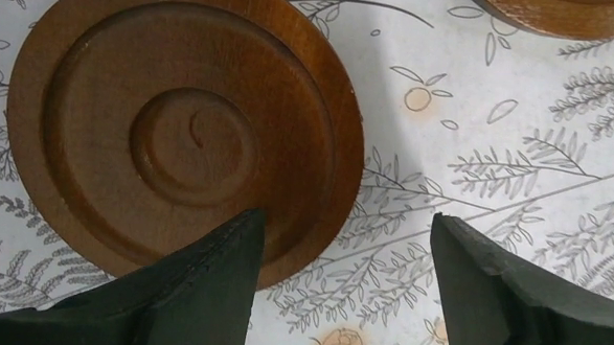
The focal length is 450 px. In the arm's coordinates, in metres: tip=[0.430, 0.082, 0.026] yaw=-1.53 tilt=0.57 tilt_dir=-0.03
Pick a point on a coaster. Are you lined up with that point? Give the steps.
Coaster: at (187, 123)
Going straight down, the gripper lands at: (347, 217)
Offset right in the picture ≈ -0.053 m
Offset up in the picture ≈ 0.033 m
Picture right, in the arm's axes = (cos(yaw), sin(yaw)) = (cos(-1.53), sin(-1.53)) = (0.041, -0.999)
Picture up, in the arm's axes = (-sin(yaw), cos(yaw)) = (0.999, 0.041)
Move = offset right × picture right + offset up × picture up = -0.053 × (0.041, -0.999) + 0.033 × (0.999, 0.041) = (0.031, 0.054) m
Target = tip + move = (0.430, 0.082) + (0.031, 0.054) = (0.461, 0.136) m
Distance to move = √(0.031² + 0.054²) = 0.062 m
Lined up (within 0.02 m)? 0.062 ≥ 0.02, so no
